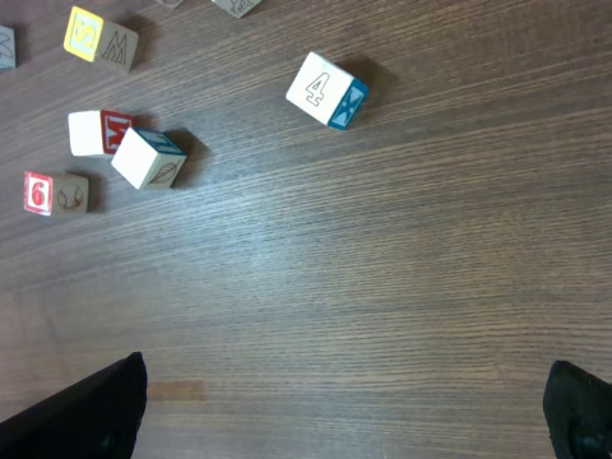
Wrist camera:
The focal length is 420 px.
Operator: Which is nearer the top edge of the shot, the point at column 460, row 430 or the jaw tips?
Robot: the jaw tips
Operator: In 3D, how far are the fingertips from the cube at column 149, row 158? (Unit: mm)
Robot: 231
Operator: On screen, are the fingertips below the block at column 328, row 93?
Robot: yes
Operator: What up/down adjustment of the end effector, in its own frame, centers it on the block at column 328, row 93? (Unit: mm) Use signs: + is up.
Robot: 44
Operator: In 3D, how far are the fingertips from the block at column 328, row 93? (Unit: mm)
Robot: 171
